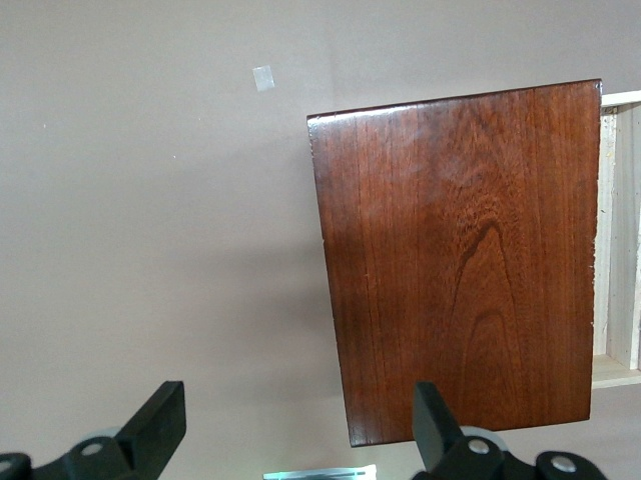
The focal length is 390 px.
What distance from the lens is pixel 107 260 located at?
579 mm

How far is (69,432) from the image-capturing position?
25.54 inches

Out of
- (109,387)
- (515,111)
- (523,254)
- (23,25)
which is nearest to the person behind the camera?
(515,111)

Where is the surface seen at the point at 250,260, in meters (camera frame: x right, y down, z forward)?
(-0.108, 0.024, 0.579)

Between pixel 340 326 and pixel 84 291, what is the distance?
437 mm

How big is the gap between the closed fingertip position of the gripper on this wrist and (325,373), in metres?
0.481

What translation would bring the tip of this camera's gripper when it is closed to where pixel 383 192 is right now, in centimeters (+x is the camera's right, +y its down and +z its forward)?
(6.4, -10.9, 18.5)

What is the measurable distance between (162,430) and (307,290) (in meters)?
0.460

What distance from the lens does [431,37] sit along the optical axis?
1.673 ft

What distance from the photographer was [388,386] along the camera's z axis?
0.395 metres

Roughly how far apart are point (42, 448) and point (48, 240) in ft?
1.213

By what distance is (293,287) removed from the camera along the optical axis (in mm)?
589

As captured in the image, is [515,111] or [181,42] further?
[181,42]

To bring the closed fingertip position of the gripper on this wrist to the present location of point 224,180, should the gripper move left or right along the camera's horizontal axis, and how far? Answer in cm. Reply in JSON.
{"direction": "left", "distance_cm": 13.0}

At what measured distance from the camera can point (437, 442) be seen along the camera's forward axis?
0.115 meters

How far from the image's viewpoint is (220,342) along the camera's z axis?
0.610 meters

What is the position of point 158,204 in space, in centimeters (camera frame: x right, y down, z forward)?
(-23.9, -5.8, 56.0)

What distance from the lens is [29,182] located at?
0.552m

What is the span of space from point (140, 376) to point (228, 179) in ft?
1.162

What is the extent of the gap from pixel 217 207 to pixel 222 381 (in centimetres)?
28.4

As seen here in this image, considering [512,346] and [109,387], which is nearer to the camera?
[512,346]

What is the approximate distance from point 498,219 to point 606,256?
200mm

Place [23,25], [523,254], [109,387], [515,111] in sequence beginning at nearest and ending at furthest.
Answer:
1. [515,111]
2. [523,254]
3. [23,25]
4. [109,387]

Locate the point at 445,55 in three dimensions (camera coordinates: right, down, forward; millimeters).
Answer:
(162, -253, 515)

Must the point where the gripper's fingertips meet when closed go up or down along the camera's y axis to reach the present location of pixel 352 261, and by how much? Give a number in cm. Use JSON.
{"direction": "up", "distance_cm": 4.6}

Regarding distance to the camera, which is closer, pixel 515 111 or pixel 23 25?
pixel 515 111

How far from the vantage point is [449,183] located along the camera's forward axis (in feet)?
1.141
